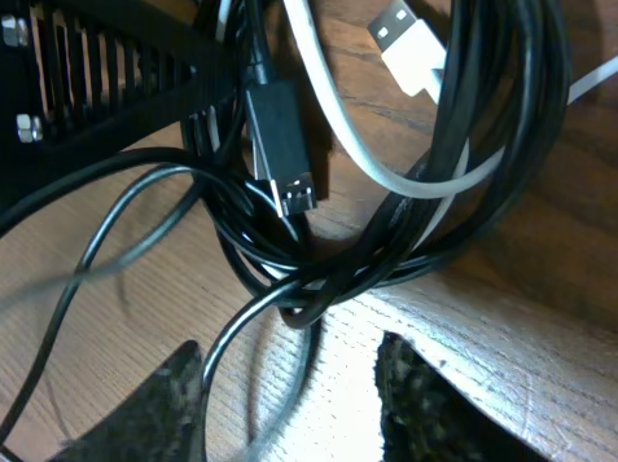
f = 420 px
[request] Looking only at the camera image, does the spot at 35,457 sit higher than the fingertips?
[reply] no
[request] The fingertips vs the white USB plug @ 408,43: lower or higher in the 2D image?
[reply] lower
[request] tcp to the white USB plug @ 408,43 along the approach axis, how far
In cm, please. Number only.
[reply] 4.8
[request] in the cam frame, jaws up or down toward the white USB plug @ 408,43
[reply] up
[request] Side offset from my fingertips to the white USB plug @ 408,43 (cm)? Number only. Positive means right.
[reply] 3.4
